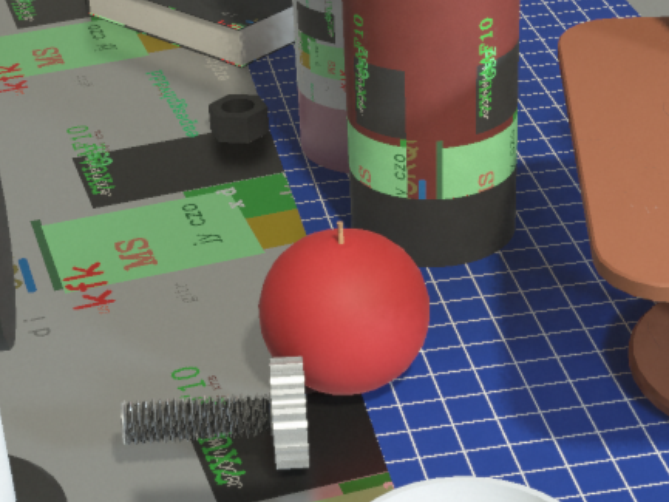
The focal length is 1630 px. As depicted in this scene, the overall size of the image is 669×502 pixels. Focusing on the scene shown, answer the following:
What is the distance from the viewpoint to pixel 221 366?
772 mm

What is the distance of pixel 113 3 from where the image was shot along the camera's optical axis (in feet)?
3.75

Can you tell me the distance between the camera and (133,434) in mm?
688

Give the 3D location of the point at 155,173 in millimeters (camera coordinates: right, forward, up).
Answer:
(-105, 947, 45)

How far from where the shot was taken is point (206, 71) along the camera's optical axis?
1.07 meters

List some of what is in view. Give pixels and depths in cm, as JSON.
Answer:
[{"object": "nut", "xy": [238, 118], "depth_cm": 96.8}, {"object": "bolt", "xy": [230, 417], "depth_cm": 69.2}]

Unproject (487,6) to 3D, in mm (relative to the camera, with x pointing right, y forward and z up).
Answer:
(73, 778, 116)

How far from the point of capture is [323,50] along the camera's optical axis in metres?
0.90

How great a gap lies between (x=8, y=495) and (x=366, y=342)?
174 millimetres

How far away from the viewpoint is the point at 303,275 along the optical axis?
0.71 m

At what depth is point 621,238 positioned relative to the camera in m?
0.62

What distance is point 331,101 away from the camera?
36.12 inches
